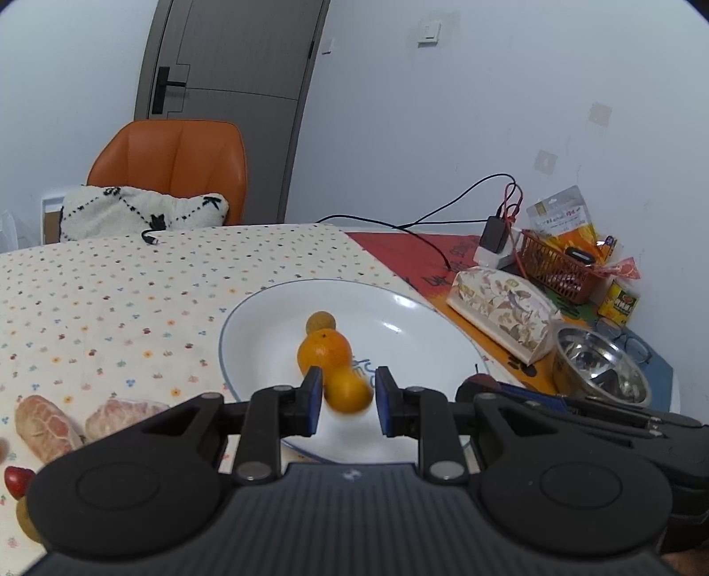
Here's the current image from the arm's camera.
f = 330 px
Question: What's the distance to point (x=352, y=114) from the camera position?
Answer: roughly 123.5 cm

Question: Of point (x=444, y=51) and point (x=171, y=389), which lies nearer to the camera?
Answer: point (x=171, y=389)

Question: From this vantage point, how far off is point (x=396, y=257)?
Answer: roughly 52.5 cm

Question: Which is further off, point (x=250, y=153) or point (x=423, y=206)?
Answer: point (x=250, y=153)

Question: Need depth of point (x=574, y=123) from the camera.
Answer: roughly 57.0 cm

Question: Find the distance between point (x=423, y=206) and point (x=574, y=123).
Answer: roughly 55.5 cm

